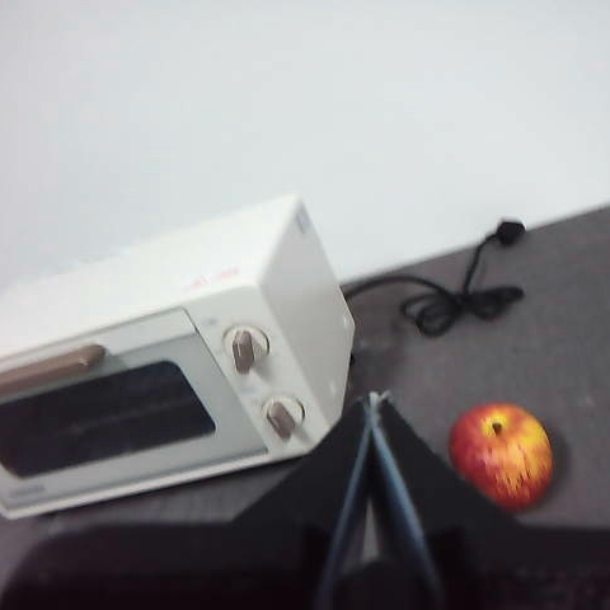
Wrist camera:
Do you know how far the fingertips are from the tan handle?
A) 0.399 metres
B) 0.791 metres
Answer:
A)
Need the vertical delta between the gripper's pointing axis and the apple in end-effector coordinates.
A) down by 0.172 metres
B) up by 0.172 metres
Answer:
A)
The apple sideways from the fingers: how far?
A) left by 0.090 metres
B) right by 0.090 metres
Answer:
B)
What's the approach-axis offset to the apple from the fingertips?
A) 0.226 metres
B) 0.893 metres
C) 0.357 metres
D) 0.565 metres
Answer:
A)
